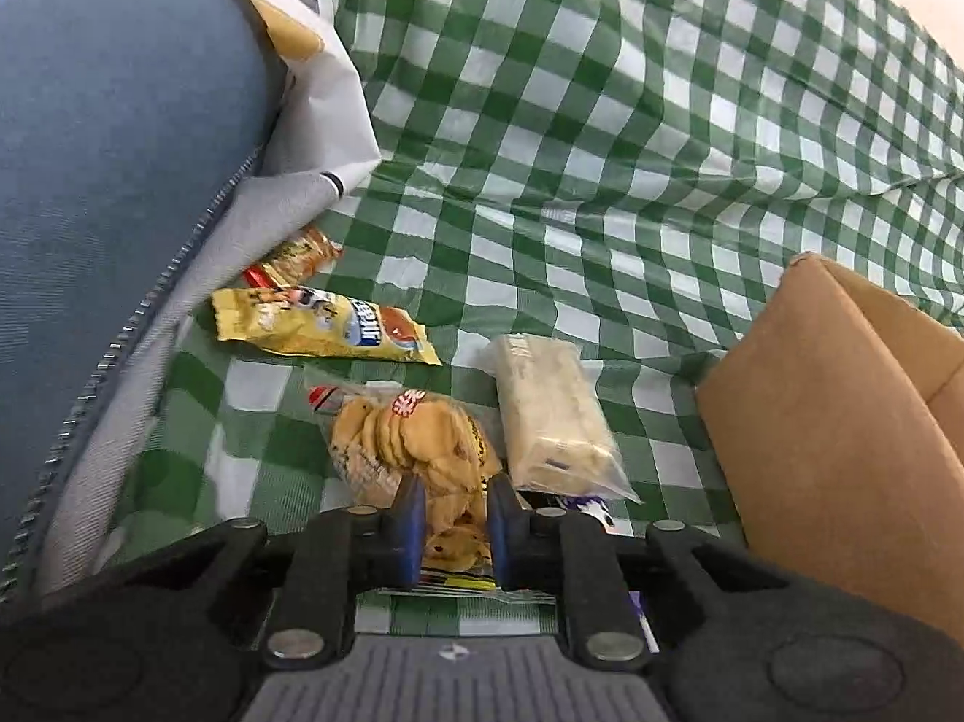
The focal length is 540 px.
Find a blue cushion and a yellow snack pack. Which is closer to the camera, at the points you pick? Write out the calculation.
Blue cushion: at (35, 233), depth: about 11.8 cm
Yellow snack pack: at (319, 328), depth: about 25.5 cm
Depths: 11.8 < 25.5
Closer to the camera: blue cushion
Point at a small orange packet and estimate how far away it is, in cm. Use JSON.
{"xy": [298, 255], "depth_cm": 30.7}
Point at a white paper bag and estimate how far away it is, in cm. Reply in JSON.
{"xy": [312, 87], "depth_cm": 30.6}
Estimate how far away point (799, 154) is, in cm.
46.3
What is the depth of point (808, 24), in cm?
41.2
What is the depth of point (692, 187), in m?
0.46
